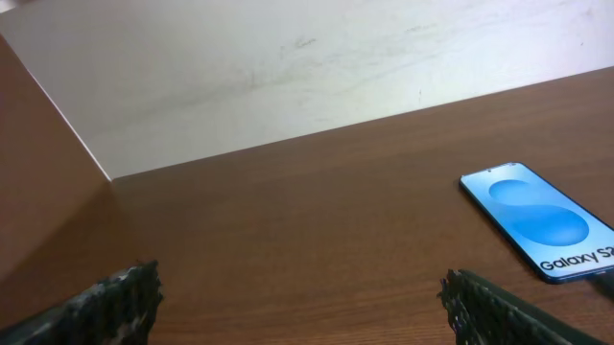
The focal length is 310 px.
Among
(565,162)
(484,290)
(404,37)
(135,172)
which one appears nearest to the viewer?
(484,290)

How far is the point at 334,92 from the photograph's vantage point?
592 mm

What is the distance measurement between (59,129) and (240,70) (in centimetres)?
40.7

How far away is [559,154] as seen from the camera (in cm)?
37.6

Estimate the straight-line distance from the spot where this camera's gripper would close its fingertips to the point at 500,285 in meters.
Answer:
0.238

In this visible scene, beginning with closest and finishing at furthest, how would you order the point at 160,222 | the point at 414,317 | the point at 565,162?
1. the point at 414,317
2. the point at 565,162
3. the point at 160,222

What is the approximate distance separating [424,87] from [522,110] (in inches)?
6.38

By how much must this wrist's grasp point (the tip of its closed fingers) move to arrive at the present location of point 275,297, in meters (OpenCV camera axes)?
(-0.031, 0.091, 0.216)

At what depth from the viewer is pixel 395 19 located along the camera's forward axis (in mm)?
519

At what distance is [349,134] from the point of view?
0.587m

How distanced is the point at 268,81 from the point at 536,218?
18.44 inches

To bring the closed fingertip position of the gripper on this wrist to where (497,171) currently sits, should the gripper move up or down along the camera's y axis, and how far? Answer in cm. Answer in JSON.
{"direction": "up", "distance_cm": 3.6}

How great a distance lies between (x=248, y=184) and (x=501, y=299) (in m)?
0.476

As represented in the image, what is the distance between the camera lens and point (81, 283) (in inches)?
16.49

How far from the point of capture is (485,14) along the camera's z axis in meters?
0.506

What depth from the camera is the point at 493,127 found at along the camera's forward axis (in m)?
0.471

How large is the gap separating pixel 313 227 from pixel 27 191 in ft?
1.775

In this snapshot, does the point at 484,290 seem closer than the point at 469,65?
Yes

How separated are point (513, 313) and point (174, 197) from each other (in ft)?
1.872

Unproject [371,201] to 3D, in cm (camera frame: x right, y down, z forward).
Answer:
(8.2, 3.7, 40.0)

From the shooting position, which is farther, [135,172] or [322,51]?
[135,172]

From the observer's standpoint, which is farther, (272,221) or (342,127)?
(342,127)

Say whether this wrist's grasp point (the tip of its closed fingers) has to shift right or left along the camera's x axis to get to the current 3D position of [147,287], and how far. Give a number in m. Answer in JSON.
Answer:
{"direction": "left", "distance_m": 0.048}

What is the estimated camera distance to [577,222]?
0.278 meters

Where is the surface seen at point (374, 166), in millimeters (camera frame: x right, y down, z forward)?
(101, -10, 470)

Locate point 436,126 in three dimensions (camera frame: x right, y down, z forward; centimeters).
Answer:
(21.7, -8.0, 52.4)

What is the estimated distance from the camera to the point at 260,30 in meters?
0.543
